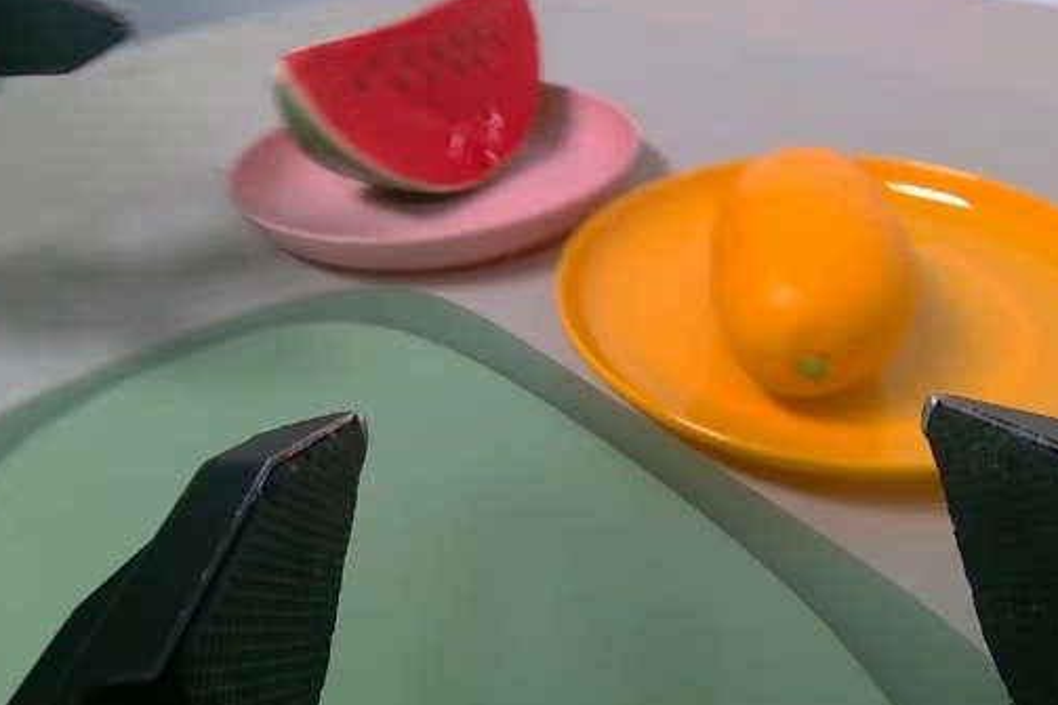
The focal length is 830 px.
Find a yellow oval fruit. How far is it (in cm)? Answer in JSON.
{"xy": [810, 262], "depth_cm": 23.5}
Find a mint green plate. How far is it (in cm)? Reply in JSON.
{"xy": [743, 655], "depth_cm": 18.6}
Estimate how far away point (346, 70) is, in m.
0.344
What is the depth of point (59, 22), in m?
0.273
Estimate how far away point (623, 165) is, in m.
0.365
